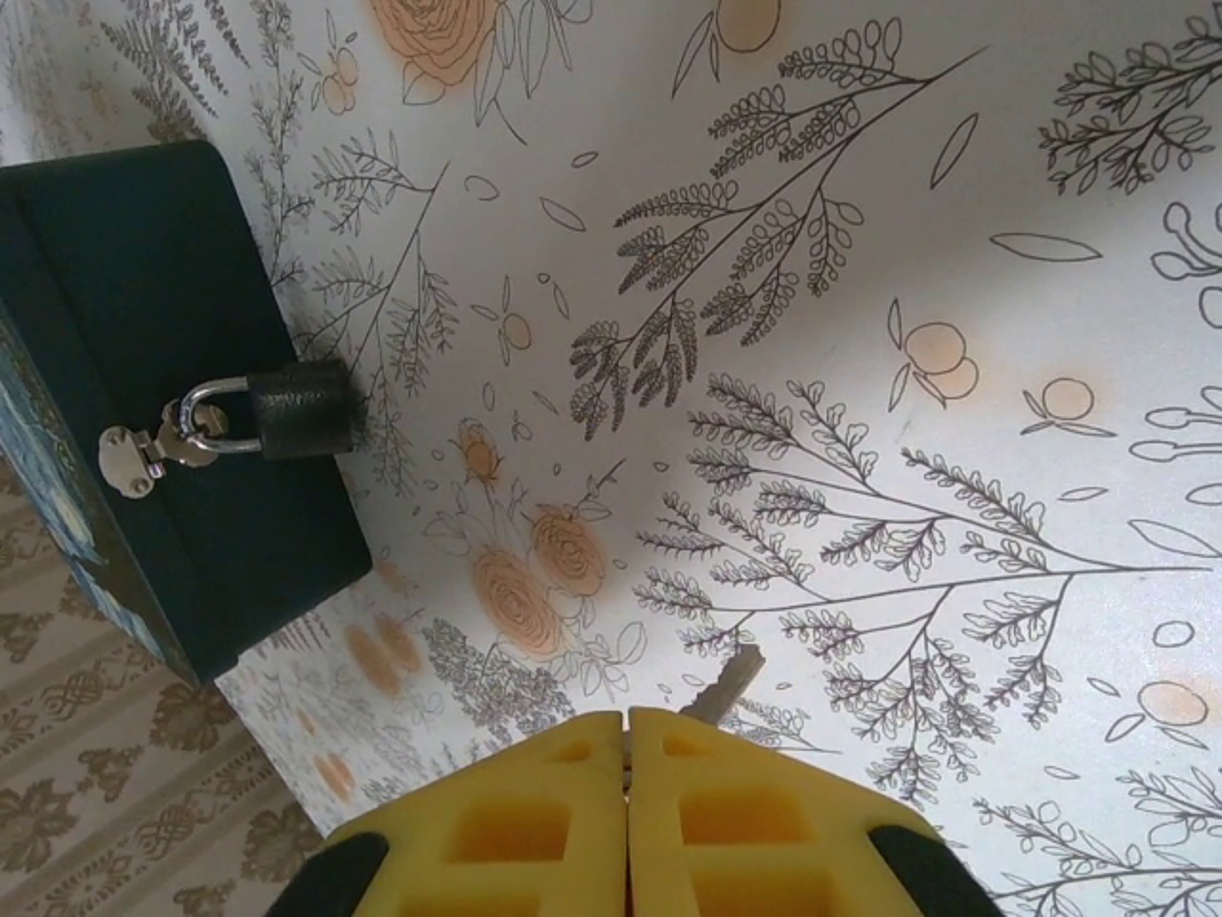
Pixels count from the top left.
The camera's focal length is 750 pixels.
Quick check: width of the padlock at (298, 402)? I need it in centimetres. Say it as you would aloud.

Three centimetres.

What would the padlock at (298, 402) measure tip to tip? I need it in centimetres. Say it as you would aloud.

Five centimetres.

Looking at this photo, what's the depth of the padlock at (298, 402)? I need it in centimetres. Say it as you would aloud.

Twenty-three centimetres.

